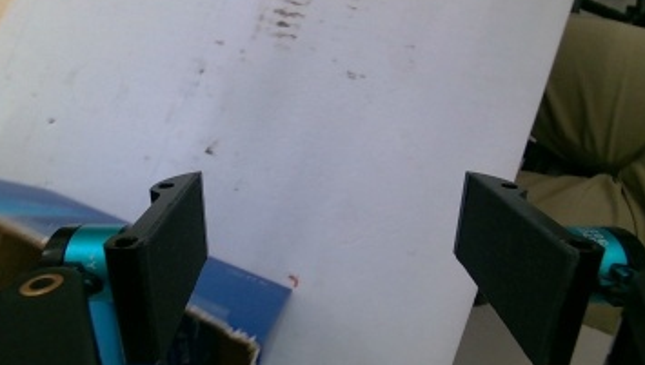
**When you look at this photo, can you tell me which of the two, the point at [593, 255] or the point at [269, 313], is positioned farther away from the camera that took it?
A) the point at [593, 255]
B) the point at [269, 313]**
B

**Is the camera more than 7 in away from the point at [271, 60]?
A) No
B) Yes**
B

**Tell me which of the point at [73, 246] and the point at [491, 289] is more distant from the lens.
A) the point at [73, 246]
B) the point at [491, 289]**
B

**How much distance separates the camera from the point at [28, 256]?
A) 5 in
B) 16 in
C) 9 in**
C

**Tell me the distance from the viewpoint to the point at [246, 275].
A) 13 in
B) 20 in
C) 48 in
D) 31 in**
A

**distance from the point at [28, 256] to the point at [73, 246]?
A) 8 in
B) 15 in**
A

